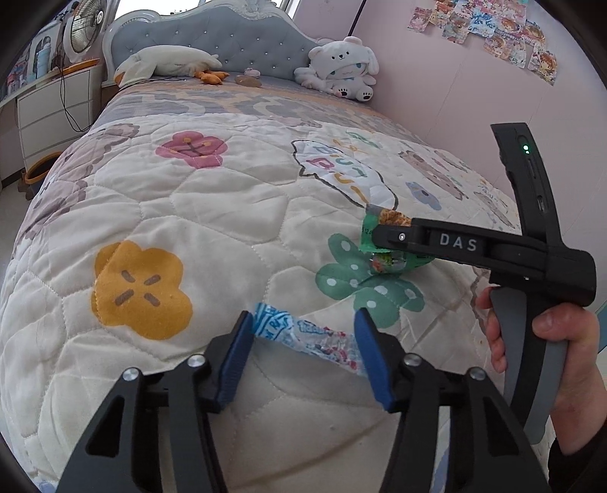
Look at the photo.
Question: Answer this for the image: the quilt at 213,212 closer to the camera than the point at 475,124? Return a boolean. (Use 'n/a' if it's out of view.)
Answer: true

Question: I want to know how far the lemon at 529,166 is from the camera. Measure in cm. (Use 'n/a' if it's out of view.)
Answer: n/a

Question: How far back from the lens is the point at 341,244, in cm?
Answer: Depth: 19.7 centimetres.

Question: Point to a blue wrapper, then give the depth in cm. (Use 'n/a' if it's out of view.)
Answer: 307,338, 11.5 centimetres

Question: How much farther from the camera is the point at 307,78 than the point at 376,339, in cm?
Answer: Estimated 134.9 centimetres.

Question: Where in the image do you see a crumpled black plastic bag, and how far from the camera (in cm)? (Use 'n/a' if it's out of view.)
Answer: n/a

